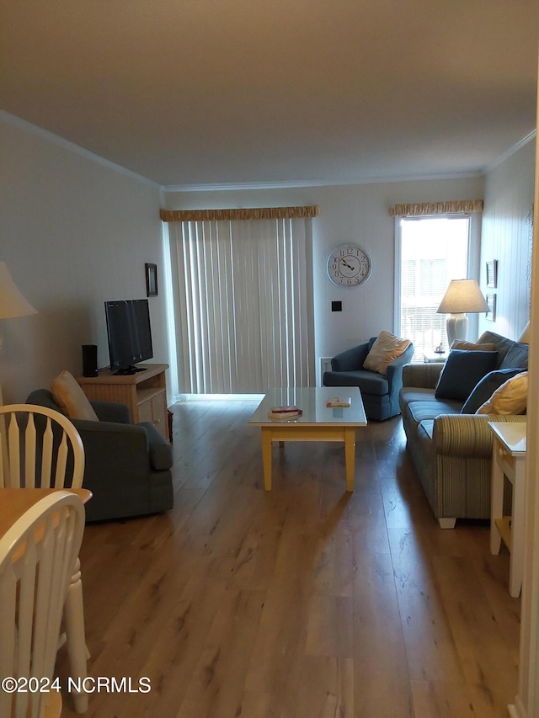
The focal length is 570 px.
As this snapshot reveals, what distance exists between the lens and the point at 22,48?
2678 millimetres

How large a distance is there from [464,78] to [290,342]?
3.88 meters

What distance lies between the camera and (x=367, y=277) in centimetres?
659

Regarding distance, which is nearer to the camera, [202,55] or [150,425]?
[202,55]

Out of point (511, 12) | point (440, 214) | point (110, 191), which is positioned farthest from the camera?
point (440, 214)

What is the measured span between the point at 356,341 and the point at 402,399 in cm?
202

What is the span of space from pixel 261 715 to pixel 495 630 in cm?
104

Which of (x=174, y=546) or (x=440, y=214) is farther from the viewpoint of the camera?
(x=440, y=214)

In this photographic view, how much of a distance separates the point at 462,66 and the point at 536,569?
262cm

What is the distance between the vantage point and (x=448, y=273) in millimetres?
6496

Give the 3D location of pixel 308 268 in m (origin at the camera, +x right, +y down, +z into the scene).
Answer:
(0.45, -1.05, 6.61)

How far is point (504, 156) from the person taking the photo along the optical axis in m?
5.35

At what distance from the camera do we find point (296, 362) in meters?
6.79

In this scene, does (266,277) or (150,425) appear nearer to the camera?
(150,425)

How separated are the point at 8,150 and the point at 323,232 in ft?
12.2

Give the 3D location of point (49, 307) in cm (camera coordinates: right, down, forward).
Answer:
(-159, -37, 411)

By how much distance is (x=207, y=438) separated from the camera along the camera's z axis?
208 inches

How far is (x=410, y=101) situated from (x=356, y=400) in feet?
6.98

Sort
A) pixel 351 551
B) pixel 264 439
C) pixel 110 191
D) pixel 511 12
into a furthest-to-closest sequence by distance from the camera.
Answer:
pixel 110 191 → pixel 264 439 → pixel 351 551 → pixel 511 12

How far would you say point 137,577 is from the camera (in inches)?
112

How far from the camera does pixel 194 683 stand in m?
2.08

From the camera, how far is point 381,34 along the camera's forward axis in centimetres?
264

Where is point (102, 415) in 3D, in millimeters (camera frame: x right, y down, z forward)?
(-1182, 399, 4035)
